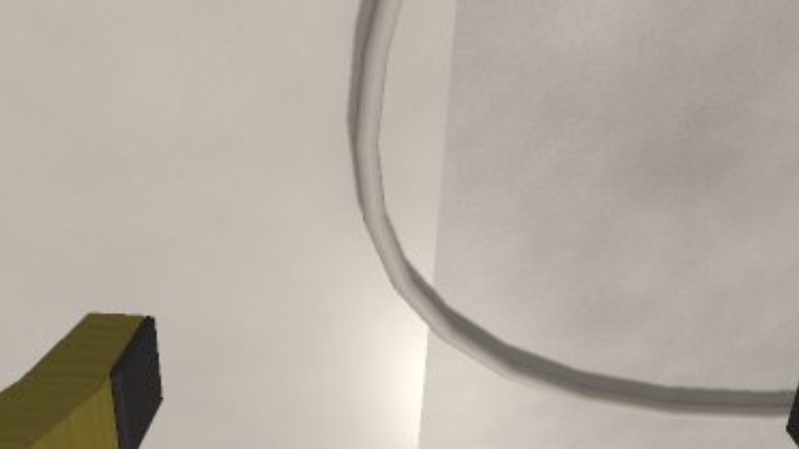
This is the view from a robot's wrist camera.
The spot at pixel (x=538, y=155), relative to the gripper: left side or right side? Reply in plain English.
It's right for the spot at pixel (x=538, y=155).

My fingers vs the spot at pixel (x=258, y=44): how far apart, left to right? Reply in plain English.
Roughly 0.041 metres left.

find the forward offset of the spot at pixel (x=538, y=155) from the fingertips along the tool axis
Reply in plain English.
Roughly 0.088 metres.

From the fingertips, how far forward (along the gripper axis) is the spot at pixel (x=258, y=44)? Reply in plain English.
It's 0.068 metres.

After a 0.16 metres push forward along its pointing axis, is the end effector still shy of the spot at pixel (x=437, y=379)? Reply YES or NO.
NO

